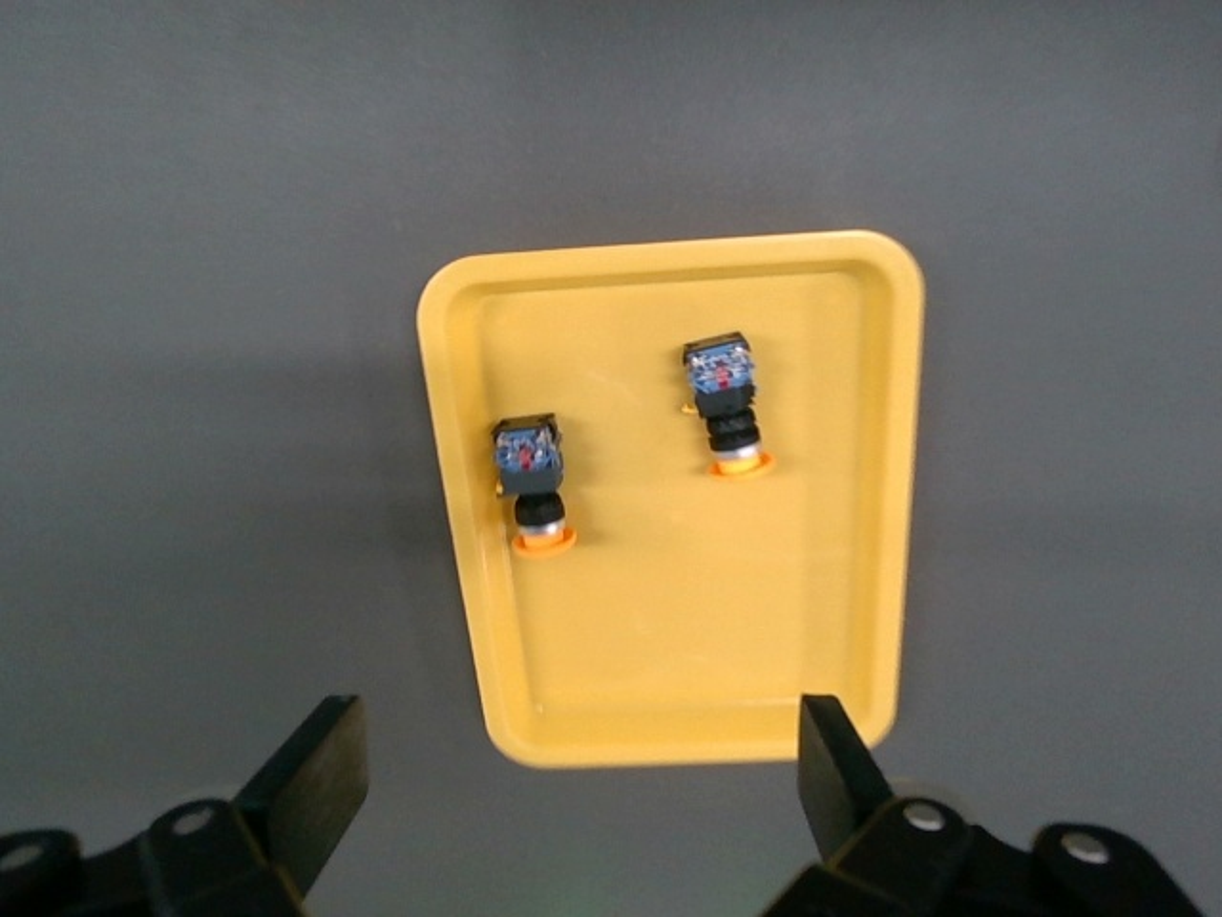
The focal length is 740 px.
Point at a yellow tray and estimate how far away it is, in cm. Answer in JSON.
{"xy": [711, 600], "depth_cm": 47.6}
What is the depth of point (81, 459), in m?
0.463
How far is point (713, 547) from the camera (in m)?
0.463
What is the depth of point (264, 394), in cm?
44.3
